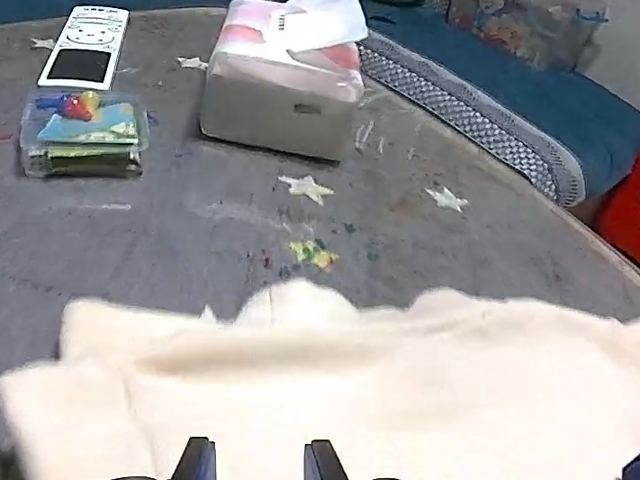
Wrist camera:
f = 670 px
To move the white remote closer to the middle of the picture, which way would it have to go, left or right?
right
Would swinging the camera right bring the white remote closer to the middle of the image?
no
